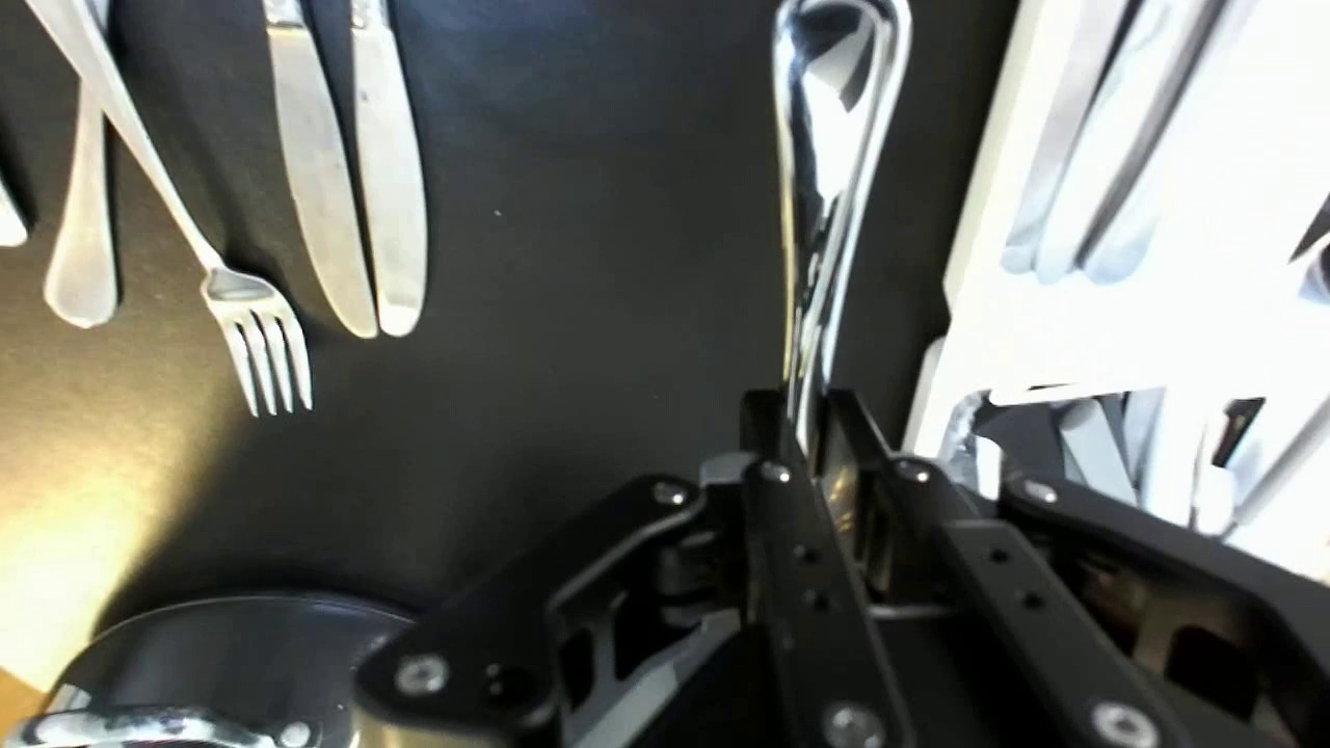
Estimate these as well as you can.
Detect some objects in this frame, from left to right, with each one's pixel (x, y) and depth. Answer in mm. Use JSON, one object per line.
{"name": "silver table knife", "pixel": [14, 232], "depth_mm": 242}
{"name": "silver utensil handle", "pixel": [80, 279], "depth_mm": 254}
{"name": "silver utensil handle", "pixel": [106, 94], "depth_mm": 214}
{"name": "silver fork", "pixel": [264, 337], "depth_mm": 273}
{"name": "silver table knife", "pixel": [312, 143], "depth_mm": 228}
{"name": "silver table knife", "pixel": [390, 164], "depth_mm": 234}
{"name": "silver table knife", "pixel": [1066, 113], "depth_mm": 233}
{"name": "silver table knife", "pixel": [1119, 249], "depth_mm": 269}

